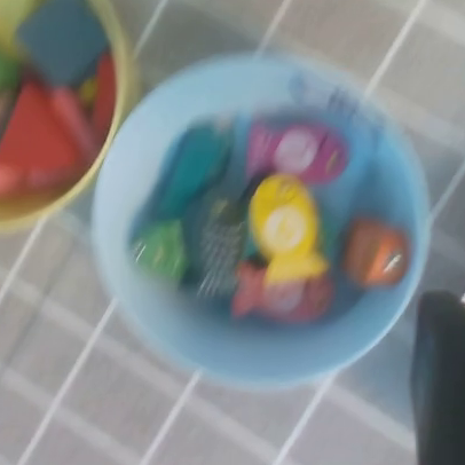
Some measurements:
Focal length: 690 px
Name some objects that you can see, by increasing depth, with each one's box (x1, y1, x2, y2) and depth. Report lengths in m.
- orange toy: [342, 219, 409, 286]; 0.251 m
- yellow toy fish: [249, 174, 329, 284]; 0.257 m
- green toy: [134, 220, 188, 283]; 0.266 m
- blue bowl: [93, 55, 428, 388]; 0.267 m
- red toy fish: [232, 263, 333, 323]; 0.269 m
- purple toy fish: [246, 123, 347, 183]; 0.269 m
- teal toy fish: [149, 124, 232, 220]; 0.272 m
- red wooden block: [52, 87, 100, 161]; 0.275 m
- red wooden block: [92, 54, 117, 142]; 0.278 m

